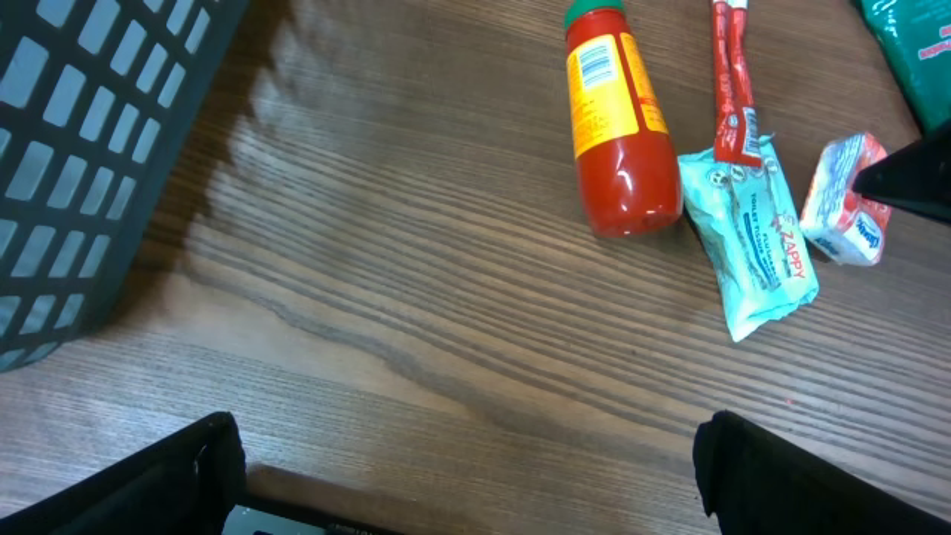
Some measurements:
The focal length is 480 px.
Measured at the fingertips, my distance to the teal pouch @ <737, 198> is twenty-nine centimetres.
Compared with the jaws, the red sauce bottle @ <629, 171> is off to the right.
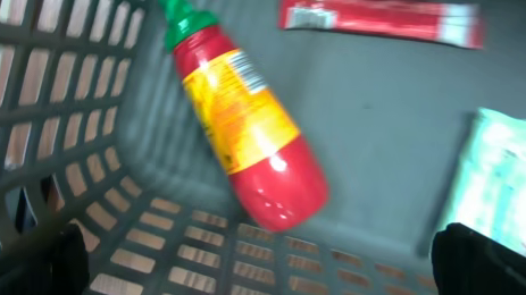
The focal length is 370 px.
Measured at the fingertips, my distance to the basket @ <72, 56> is sixteen centimetres.
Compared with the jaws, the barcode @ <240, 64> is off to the left.
